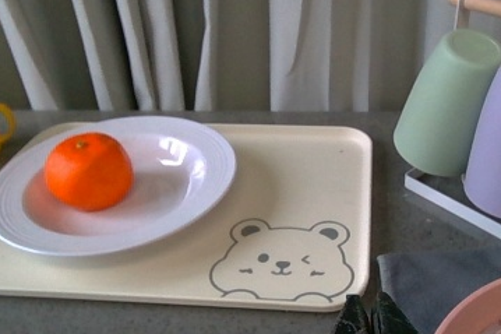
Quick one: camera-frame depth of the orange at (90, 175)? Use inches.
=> I'd say 19.1 in.
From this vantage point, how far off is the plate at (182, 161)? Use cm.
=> It's roughly 55.8 cm from the lens.
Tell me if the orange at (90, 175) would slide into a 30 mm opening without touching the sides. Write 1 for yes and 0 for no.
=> 0
